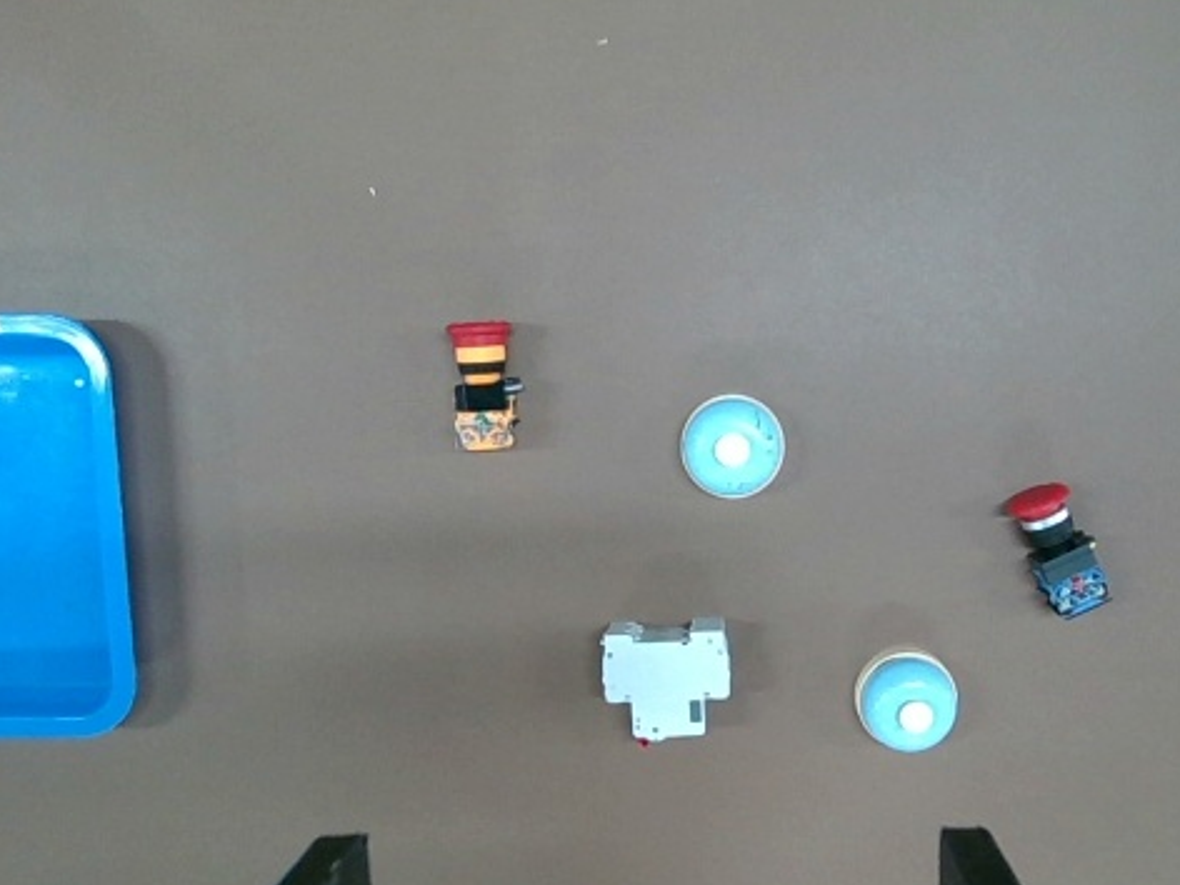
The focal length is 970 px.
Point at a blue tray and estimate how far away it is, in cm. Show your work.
Position in the image: (21, 568)
Endpoints: (23, 316), (23, 736)
Apparent size = 736 - 316 = 420 px
Physical size ≈ 26.6 cm
Depth = focal length · physical size / apparent size = 970 · 26.6 / 420 = 61.4 cm
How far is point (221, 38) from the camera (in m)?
0.578
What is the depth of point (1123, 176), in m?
0.578
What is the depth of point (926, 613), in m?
0.618
